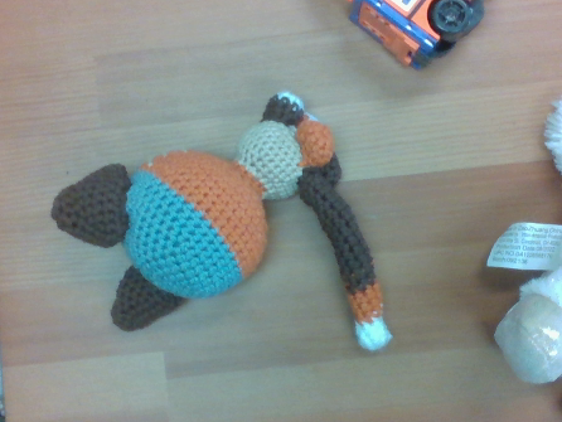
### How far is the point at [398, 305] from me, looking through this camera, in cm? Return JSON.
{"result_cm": 43.2}

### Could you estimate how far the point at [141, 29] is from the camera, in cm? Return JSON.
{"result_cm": 44.8}

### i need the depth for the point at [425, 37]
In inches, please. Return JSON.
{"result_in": 15.3}

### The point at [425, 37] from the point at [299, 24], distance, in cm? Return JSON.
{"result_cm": 8.6}

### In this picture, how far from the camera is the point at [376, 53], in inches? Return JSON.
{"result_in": 17.4}

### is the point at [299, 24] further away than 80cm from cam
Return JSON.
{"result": false}

